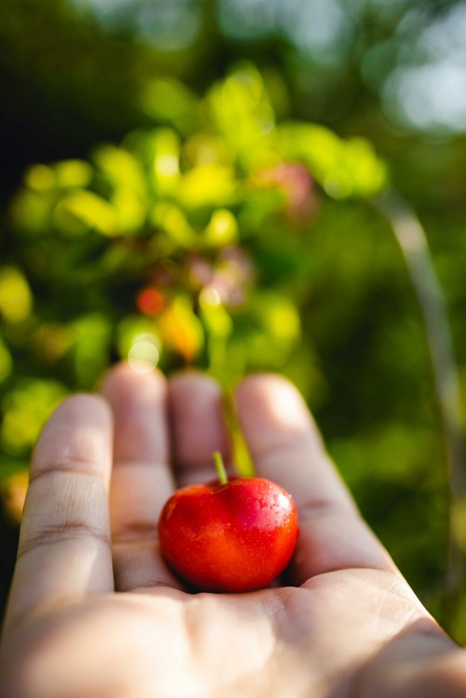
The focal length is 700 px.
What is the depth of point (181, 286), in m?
0.165
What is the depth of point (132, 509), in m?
0.139
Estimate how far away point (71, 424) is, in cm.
13.3
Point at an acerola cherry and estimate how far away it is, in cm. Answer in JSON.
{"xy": [229, 533], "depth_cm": 12.1}
